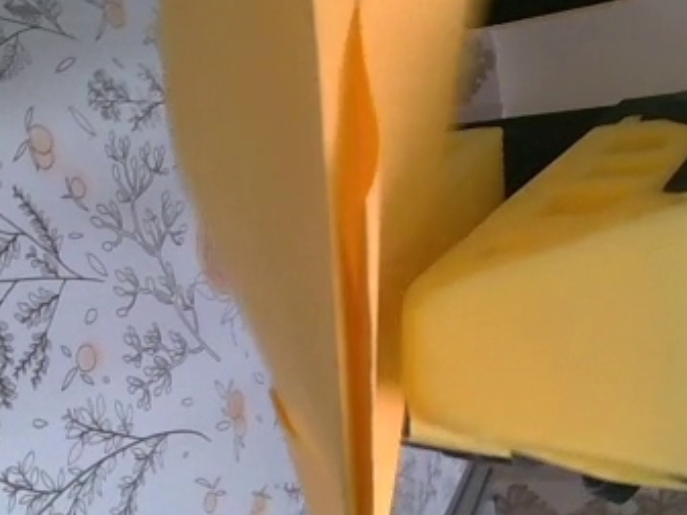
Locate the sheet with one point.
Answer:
[277,86]

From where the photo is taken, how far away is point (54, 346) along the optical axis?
0.791 ft

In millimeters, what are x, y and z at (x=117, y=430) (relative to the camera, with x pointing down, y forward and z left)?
(57, 263, 75)

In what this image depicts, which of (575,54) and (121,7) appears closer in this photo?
(575,54)

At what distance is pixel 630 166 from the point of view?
10.3 centimetres

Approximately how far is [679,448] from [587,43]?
0.088 metres

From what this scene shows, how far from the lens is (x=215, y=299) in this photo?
1.083 ft

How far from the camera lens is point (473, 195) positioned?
126 millimetres

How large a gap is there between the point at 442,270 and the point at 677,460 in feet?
0.108

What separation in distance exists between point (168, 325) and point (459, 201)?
0.197 m

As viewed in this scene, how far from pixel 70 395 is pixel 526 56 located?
170mm

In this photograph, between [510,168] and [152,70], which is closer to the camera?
[510,168]

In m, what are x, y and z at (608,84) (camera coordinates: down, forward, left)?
(-0.033, 0.150, -0.050)

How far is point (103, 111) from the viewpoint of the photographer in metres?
0.274

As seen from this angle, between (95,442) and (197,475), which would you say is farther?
(197,475)

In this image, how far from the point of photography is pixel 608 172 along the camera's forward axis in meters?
0.104

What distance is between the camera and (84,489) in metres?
0.246

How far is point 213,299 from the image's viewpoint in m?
0.328
